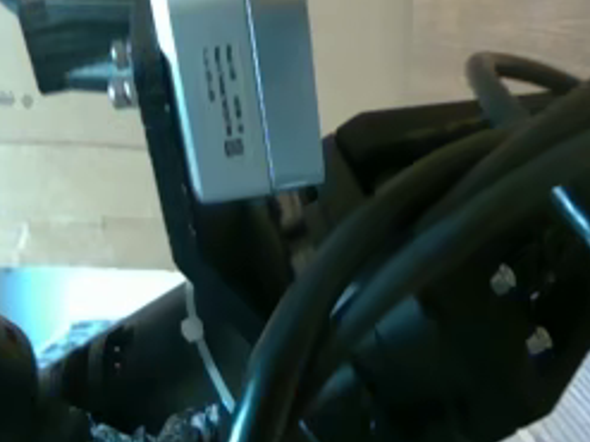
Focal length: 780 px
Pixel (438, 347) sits 144 millimetres from the camera.
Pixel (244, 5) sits 118 millimetres from the camera.
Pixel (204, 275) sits 147 millimetres from the camera.
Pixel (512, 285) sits 161 millimetres from the camera.
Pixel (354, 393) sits 137 millimetres from the camera.
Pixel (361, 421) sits 139 millimetres from the camera.
